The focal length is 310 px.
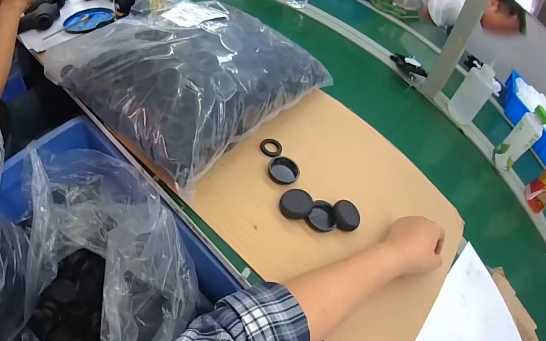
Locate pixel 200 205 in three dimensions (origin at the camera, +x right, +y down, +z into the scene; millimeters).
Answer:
(-88, 43, 371)

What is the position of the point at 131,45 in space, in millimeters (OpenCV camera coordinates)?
(-171, -172, 359)

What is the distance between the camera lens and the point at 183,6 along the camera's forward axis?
16.31 inches

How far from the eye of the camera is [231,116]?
0.368 meters

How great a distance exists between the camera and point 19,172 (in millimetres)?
378

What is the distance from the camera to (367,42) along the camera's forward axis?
2.611 feet

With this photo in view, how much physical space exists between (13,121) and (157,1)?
0.460 meters

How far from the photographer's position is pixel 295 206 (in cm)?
39.0

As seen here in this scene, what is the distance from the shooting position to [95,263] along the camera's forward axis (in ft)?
1.446

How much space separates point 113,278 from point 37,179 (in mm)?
187

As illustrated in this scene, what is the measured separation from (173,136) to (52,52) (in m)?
0.325

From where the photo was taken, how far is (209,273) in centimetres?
38.0

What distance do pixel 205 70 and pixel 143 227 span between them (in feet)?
0.665

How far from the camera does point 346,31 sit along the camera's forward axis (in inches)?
31.70

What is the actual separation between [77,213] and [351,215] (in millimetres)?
424

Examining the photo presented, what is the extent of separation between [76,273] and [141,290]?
0.173 m

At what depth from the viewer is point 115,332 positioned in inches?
13.57

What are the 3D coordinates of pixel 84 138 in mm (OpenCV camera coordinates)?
(-317, -67, 467)
